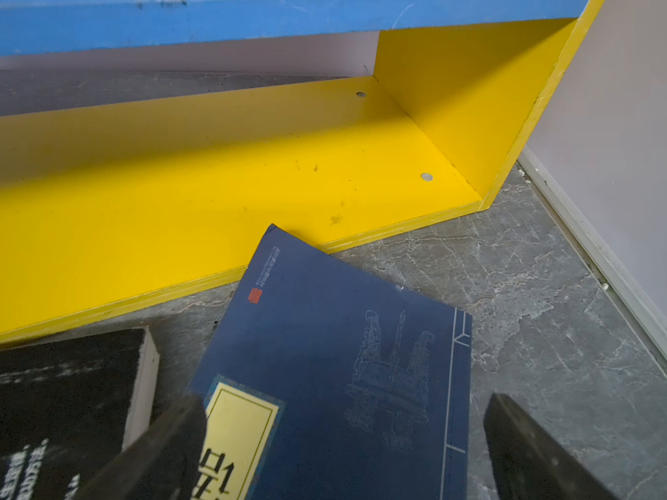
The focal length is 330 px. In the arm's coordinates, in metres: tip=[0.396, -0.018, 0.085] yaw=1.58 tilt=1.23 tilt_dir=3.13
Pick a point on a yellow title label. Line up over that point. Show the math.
Yellow title label: pixel (238, 442)
Spot straight below the gripper: (331, 460)
Error right in the image ≈ -0.038 m
Error up in the image ≈ 0.004 m
Image right, in the arm's axes = (cos(yaw), sin(yaw)) = (cos(1.58), sin(1.58)) = (-0.009, 1.000)
Image up, in the arm's axes = (-sin(yaw), cos(yaw)) = (-1.000, -0.009)
Move = error right · image right + error up · image up = -0.038 · (-0.009, 1.000) + 0.004 · (-1.000, -0.009) = (-0.004, -0.038) m
Goal = tip + move = (0.396, -0.018) + (-0.004, -0.038) = (0.392, -0.056) m
Length of the move = √((-0.004)² + (-0.038)²) = 0.038 m
Lined up already (within 0.02 m)? 0.038 ≥ 0.02, so no
